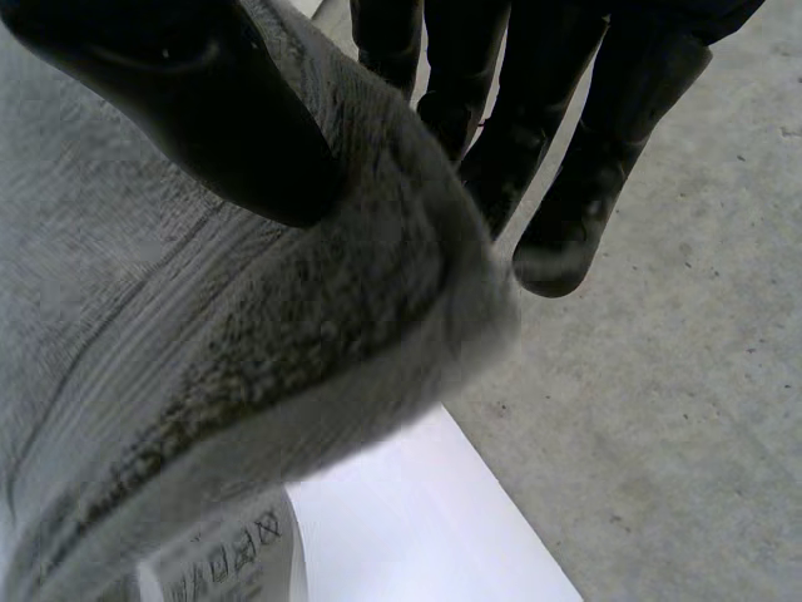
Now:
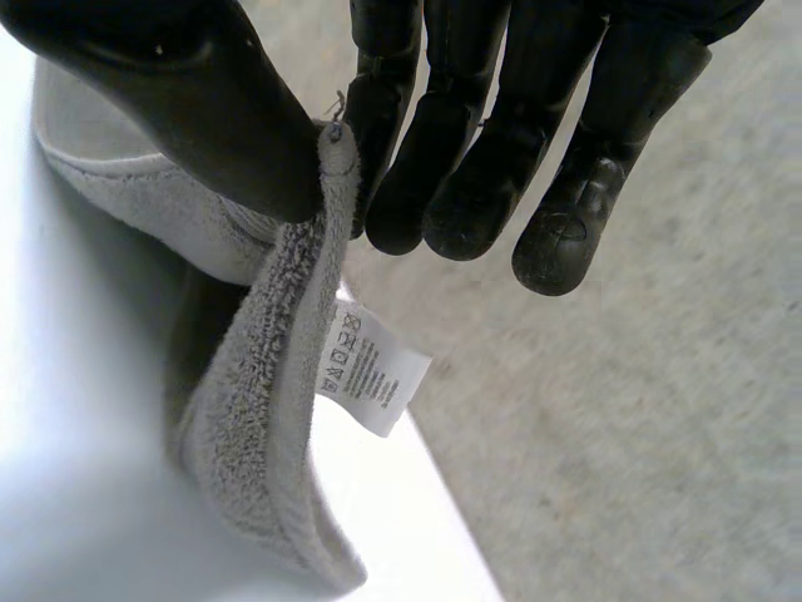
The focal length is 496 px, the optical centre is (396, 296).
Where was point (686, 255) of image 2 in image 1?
[703, 275]
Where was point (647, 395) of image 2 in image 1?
[691, 409]
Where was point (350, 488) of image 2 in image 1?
[437, 536]
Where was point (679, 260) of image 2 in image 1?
[698, 281]
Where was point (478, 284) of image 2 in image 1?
[518, 327]
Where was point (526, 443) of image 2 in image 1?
[589, 466]
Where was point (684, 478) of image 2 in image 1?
[742, 481]
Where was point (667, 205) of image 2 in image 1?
[677, 232]
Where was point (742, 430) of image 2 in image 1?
[788, 430]
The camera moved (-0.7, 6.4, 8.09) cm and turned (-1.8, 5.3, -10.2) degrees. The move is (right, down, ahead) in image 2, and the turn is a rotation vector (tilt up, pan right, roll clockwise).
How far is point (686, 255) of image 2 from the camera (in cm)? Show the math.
Same point in image 1: (703, 275)
Lens distortion: small
Without the rotation = (703, 275) rotated by (1.8, -5.3, 10.2) degrees = (643, 309)
Shift in y = 309 - 255 = 54 px
Pixels from centre = 309 - 296 = 13 px
Depth = (focal length * move down - pixels from centre * move ahead) / shift = (496 * 6.4 - 13 * 8.09) / 54 = (3174.4 - 105.17) / 54 = 3069.23 / 54 = 56.8 cm
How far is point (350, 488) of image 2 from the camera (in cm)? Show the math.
Same point in image 1: (437, 536)
Lens distortion: small
Without the rotation = (437, 536) rotated by (1.8, -5.3, 10.2) degrees = (350, 517)
Shift in y = 517 - 488 = 29 px
Pixels from centre = 517 - 296 = 221 px
Depth = (focal length * move down - pixels from centre * move ahead) / shift = (496 * 6.4 - 221 * 8.09) / 29 = (3174.4 - 1787.89) / 29 = 1386.51 / 29 = 47.8 cm
